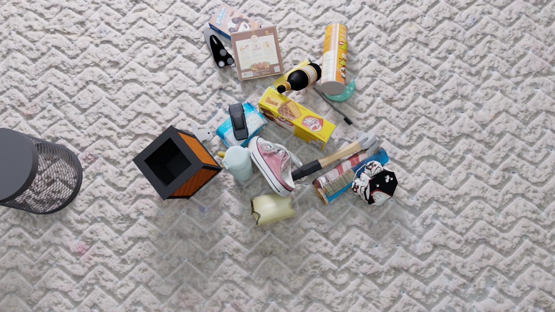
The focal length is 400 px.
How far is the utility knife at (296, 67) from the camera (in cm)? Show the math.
Edge pixels: (271, 87), (309, 59)
Physical size across the line of sight ≈ 15.0 cm
Apparent size = √((309 − 271)² + (87 − 59)²) = 47 px
Distance from the camera = focal length × physical size / apparent size = 400 × 15.0 / 47 = 127.7 cm
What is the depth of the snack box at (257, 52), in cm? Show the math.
Edge pixels: (252, 29), (261, 77)
Physical size across the line of sight ≈ 15.0 cm
Apparent size = √((261 − 252)² + (77 − 29)²) = 49 px
Distance from the camera = focal length × physical size / apparent size = 400 × 15.0 / 49 = 122.4 cm
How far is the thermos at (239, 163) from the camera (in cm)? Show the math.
Edge pixels: (237, 145), (237, 180)
Physical size across the line of sight ≈ 9.6 cm
Apparent size = 180 − 145 = 35 px
Distance from the camera = focal length × physical size / apparent size = 400 × 9.6 / 35 = 109.7 cm
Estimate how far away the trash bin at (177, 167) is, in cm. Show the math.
Edge pixels: (155, 139), (199, 190)
Physical size across the line of sight ≈ 18.8 cm
Apparent size = √((199 − 155)² + (190 − 139)²) = 67 px
Distance from the camera = focal length × physical size / apparent size = 400 × 18.8 / 67 = 112.2 cm
